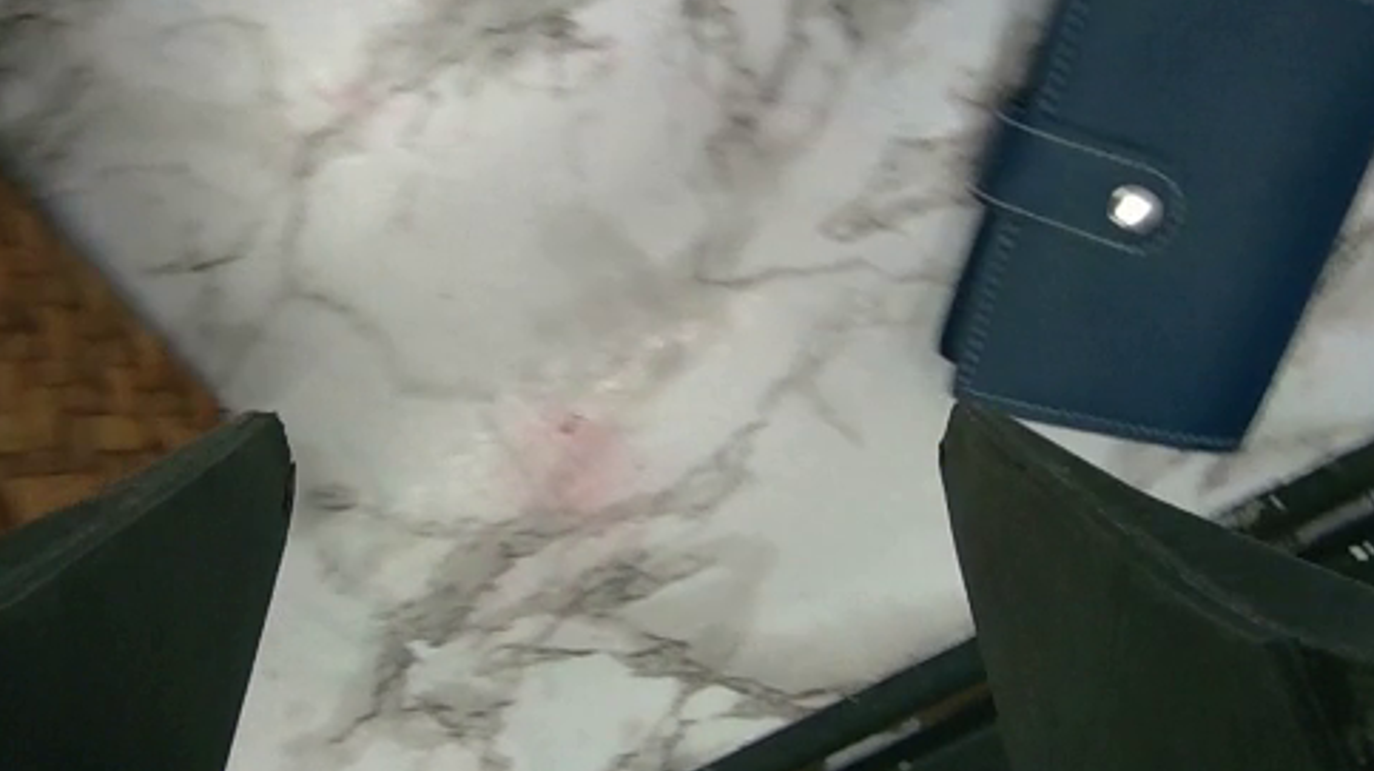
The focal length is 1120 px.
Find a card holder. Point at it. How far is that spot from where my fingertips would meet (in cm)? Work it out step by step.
Where the fingertips would meet: pixel (613, 438), depth ≈ 14.9 cm
Card holder: pixel (1193, 186), depth ≈ 23.0 cm
Forward = object depth - fingertip depth = 23.0 - 14.9 = 8.1 cm
Right of the fingertips ≈ 11.7 cm
Down from the fingertips ≈ -4.1 cm
Total distance = √(forward² + right² + down²) = √(8.1² + 11.7² + (-4.1)²) = 14.8 cm
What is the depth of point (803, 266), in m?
0.264
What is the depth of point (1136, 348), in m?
0.242
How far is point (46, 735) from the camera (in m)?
0.089
